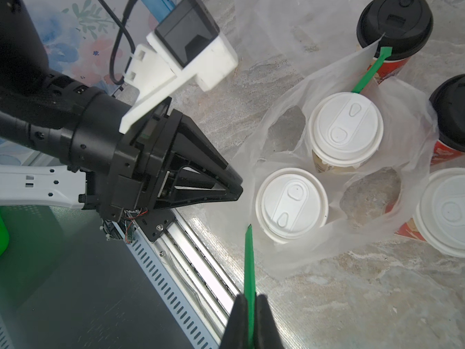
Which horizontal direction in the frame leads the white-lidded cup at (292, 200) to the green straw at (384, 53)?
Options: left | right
right
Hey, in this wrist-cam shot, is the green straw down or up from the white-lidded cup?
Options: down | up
up
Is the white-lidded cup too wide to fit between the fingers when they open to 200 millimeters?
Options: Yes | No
No
